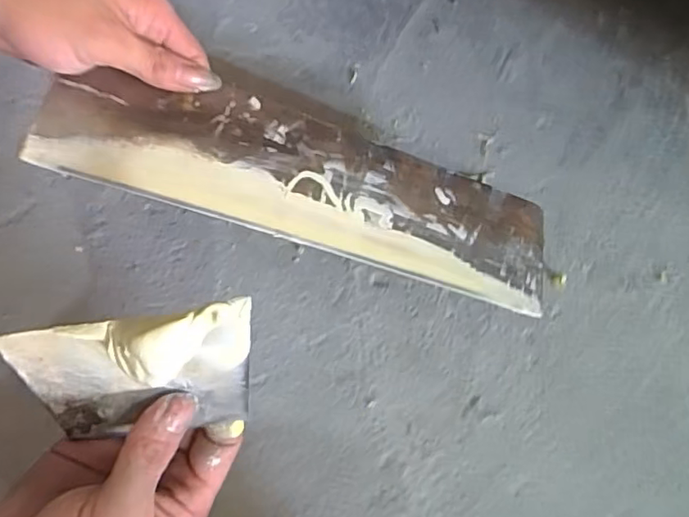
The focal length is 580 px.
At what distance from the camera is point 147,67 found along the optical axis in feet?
1.06

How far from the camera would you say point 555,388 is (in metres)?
0.43

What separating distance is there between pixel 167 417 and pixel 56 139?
0.524 feet

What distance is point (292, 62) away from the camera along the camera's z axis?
55.4 cm

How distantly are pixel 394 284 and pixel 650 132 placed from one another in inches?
11.39

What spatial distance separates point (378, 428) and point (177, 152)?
0.769 feet

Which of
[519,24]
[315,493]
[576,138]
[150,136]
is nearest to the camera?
[150,136]

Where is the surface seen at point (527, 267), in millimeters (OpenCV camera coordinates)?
(130, 6, 410)

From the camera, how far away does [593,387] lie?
0.43m

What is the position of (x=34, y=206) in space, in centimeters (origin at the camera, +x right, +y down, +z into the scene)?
(-25.6, -4.3, 48.0)

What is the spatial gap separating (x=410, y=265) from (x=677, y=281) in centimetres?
25.0

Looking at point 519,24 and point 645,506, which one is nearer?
point 645,506

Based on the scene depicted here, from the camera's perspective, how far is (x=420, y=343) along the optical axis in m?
0.45

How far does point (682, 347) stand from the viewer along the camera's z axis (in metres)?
0.45

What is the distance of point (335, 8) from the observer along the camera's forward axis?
589 millimetres

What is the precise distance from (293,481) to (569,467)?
7.65 inches

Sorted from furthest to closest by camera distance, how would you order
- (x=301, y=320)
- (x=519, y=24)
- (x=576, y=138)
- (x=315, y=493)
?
(x=519, y=24)
(x=576, y=138)
(x=301, y=320)
(x=315, y=493)

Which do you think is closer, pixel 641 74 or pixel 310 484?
pixel 310 484

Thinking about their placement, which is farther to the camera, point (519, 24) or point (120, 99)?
point (519, 24)

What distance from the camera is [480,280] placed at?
1.277 ft

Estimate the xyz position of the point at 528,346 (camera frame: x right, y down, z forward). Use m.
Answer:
(0.142, 0.068, 0.446)

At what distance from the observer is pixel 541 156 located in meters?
0.52

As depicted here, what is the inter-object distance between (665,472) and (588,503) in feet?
0.20
